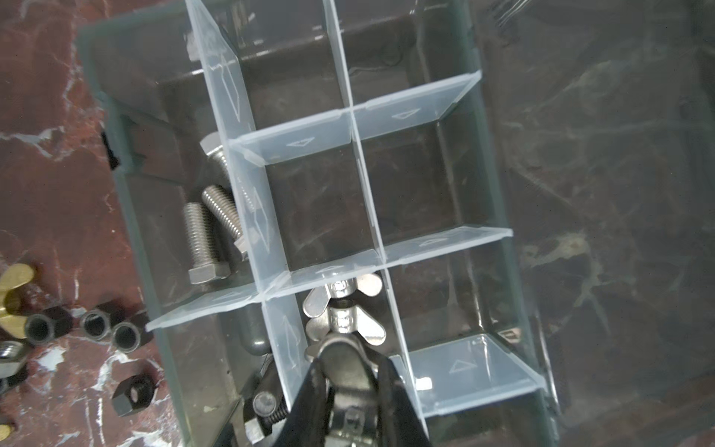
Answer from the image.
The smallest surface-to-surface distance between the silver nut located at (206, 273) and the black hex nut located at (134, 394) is 8.7 centimeters.
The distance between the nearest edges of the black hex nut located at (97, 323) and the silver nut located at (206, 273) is 7.6 centimeters.
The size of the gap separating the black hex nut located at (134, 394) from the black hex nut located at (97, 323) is 3.1 centimeters.
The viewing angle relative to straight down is 2 degrees.
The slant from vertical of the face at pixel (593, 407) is 90 degrees.
